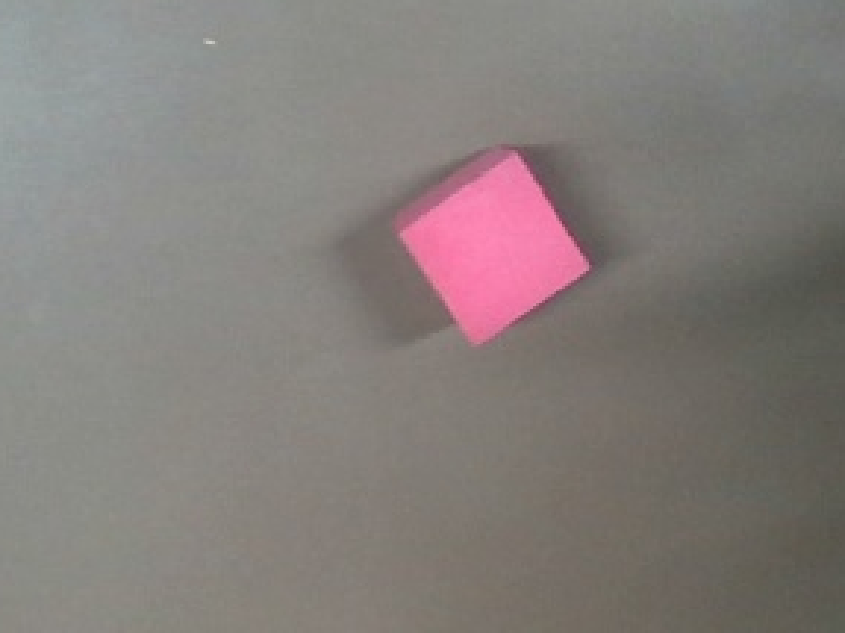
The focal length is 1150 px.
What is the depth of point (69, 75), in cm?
50.8
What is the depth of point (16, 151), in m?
0.514
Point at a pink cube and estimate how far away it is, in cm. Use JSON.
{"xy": [487, 234], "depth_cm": 47.4}
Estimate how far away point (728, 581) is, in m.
0.581
